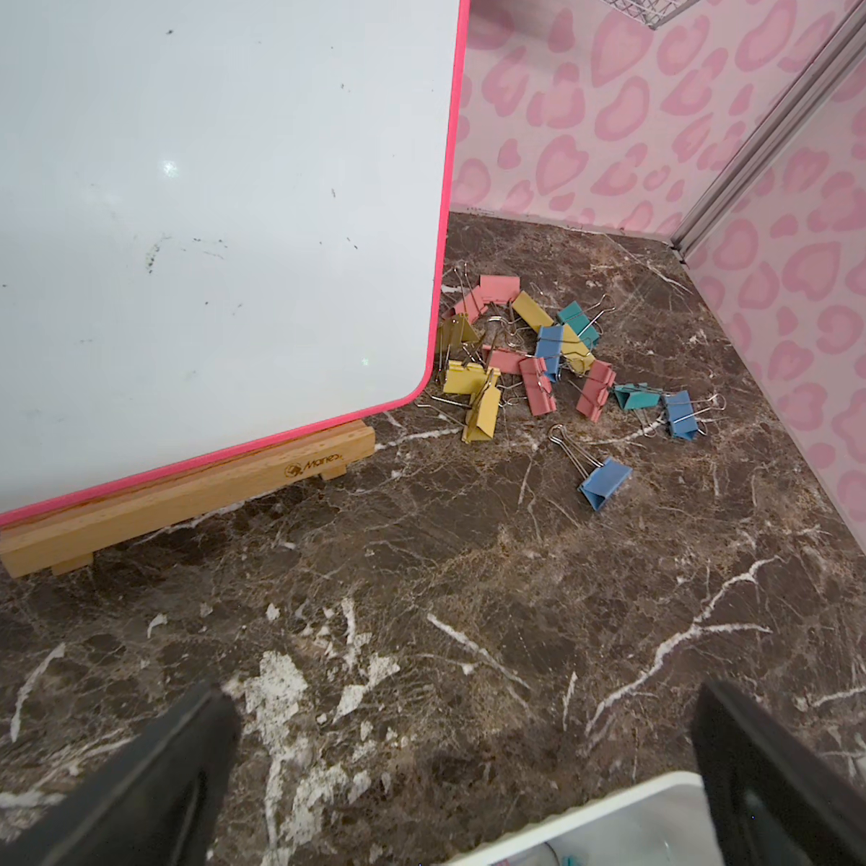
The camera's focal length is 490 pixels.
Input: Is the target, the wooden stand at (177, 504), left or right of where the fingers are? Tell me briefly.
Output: Left!
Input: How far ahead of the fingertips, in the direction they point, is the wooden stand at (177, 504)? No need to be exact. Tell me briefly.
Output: Still 6 inches.
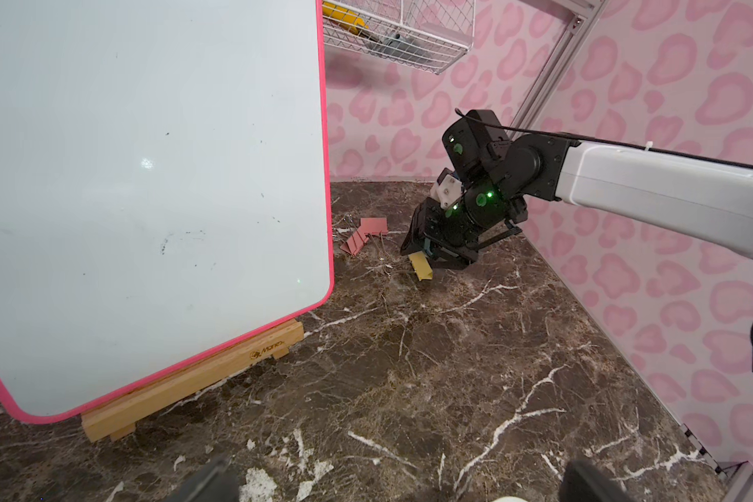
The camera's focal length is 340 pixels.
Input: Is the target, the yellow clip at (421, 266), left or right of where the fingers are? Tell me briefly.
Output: Right!
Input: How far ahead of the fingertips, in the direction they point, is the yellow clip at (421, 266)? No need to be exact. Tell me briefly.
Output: Still 17 inches.
